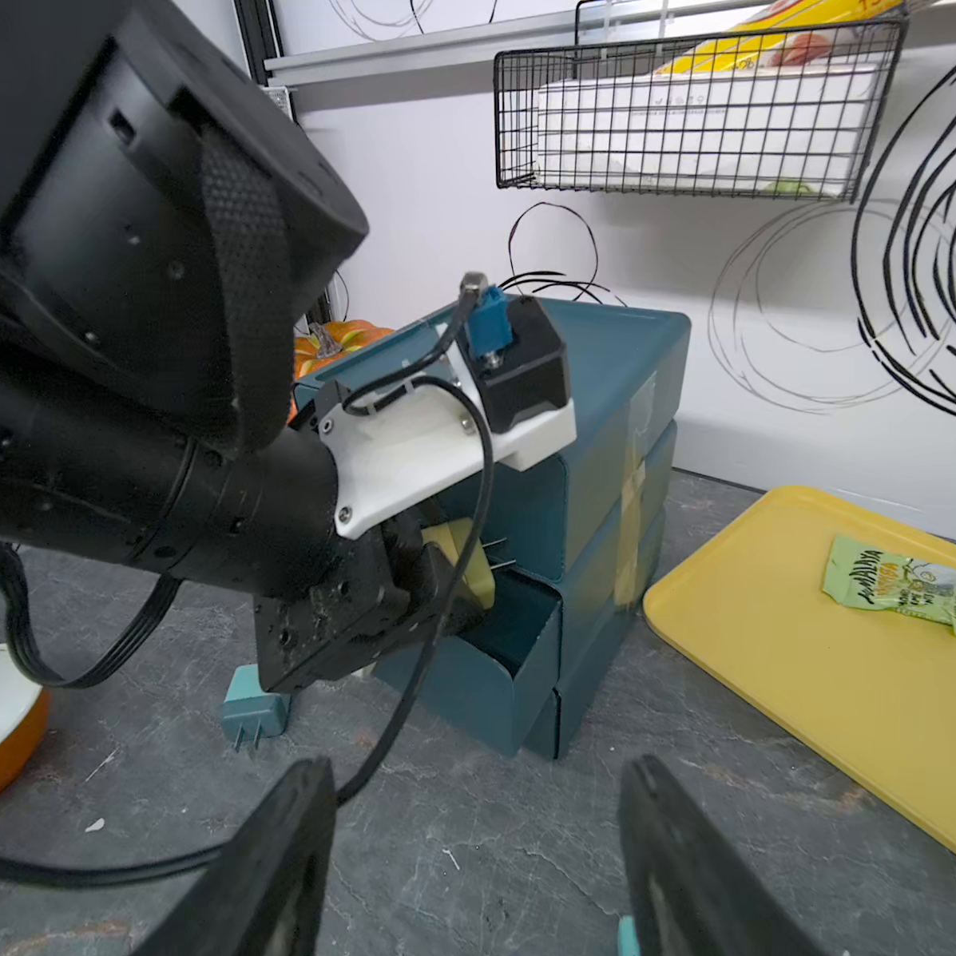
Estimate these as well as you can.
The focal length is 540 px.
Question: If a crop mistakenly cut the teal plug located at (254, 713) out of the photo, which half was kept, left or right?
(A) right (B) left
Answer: A

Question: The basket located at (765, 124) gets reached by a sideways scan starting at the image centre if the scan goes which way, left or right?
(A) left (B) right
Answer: B

